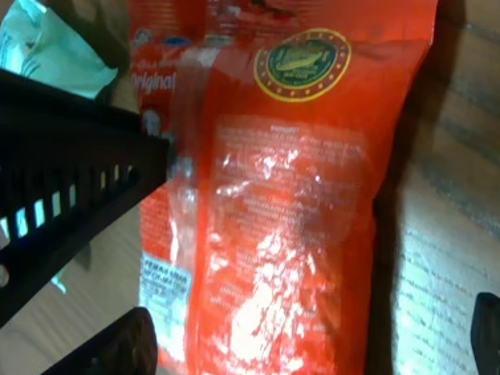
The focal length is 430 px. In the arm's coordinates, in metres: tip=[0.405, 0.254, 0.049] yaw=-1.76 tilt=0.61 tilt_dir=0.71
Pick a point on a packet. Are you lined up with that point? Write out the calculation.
Packet: at (289, 44)
Going straight down, the gripper lands at: (365, 289)
Gap right in the image ~ -0.022 m
Gap up in the image ~ 0.073 m
Image right, in the arm's axes = (cos(yaw), sin(yaw)) = (cos(-1.76), sin(-1.76)) = (-0.188, -0.982)
Image up, in the arm's axes = (-sin(yaw), cos(yaw)) = (0.982, -0.188)
Move = gap right * image right + gap up * image up = -0.022 * (-0.188, -0.982) + 0.073 * (0.982, -0.188) = (0.076, 0.008) m
New position = tip + move = (0.405, 0.254) + (0.076, 0.008) = (0.481, 0.262) m
Distance to move = sqrt(0.076**2 + 0.008**2) = 0.076 m
Lined up (within 0.02 m)? 0.076 >= 0.02, so no
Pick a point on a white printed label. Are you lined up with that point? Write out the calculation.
White printed label: at (166, 280)
Going straight down, the gripper lands at: (365, 289)
Gap right in the image ~ -0.068 m
Gap up in the image ~ -0.004 m
Image right, in the arm's axes = (cos(yaw), sin(yaw)) = (cos(-1.76), sin(-1.76)) = (-0.188, -0.982)
Image up, in the arm's axes = (-sin(yaw), cos(yaw)) = (0.982, -0.188)
Move = gap right * image right + gap up * image up = -0.068 * (-0.188, -0.982) + (-0.004) * (0.982, -0.188) = (0.009, 0.068) m
New position = tip + move = (0.405, 0.254) + (0.009, 0.068) = (0.414, 0.322) m
Distance to move = sqrt(0.009**2 + 0.068**2) = 0.069 m
Lined up (within 0.02 m)? 0.069 >= 0.02, so no
